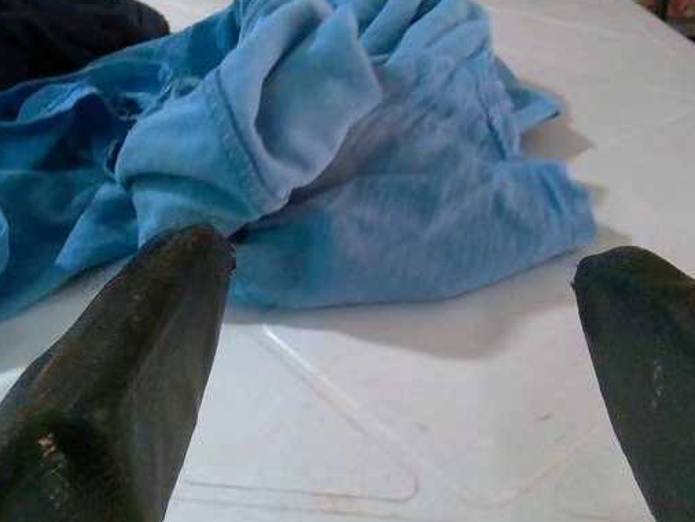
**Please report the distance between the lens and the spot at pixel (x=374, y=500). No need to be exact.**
about 143 millimeters

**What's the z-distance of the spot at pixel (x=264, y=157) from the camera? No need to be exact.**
about 171 millimeters

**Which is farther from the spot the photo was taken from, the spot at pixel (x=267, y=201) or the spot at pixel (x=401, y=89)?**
the spot at pixel (x=401, y=89)

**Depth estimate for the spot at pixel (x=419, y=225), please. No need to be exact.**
about 197 millimeters

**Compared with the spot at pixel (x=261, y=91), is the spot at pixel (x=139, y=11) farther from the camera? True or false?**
true

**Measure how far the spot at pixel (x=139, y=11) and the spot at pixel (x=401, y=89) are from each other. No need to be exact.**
about 243 millimeters

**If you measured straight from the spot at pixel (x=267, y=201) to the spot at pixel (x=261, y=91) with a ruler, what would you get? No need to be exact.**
about 35 millimeters

